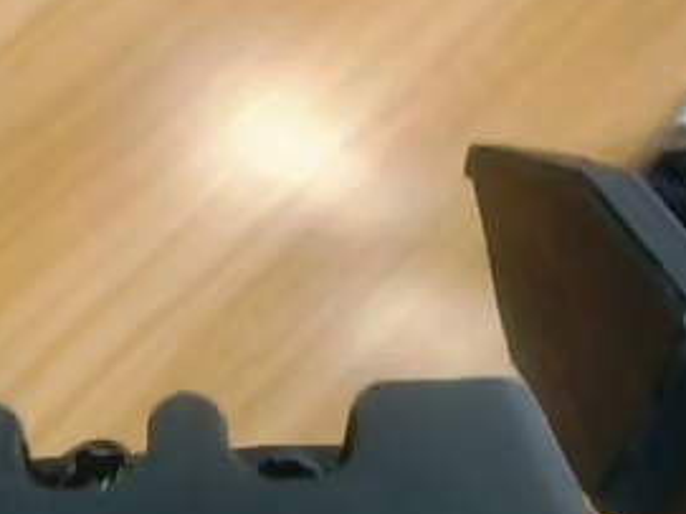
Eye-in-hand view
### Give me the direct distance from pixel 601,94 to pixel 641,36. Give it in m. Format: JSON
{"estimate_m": 0.036}

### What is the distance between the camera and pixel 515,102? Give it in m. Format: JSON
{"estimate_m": 0.350}

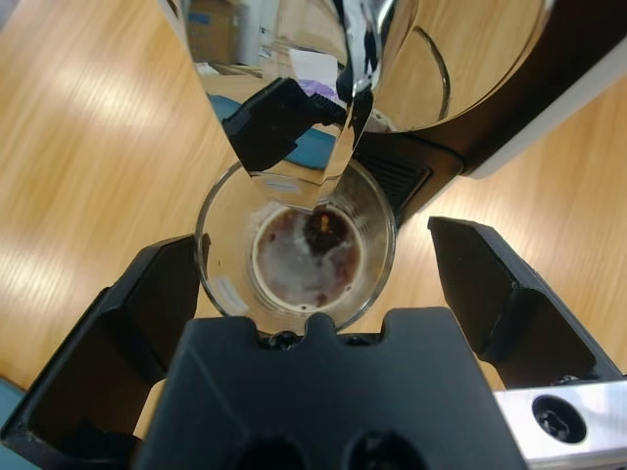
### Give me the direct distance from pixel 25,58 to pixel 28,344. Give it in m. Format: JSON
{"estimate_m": 0.250}

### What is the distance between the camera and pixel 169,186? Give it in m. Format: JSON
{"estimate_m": 0.224}

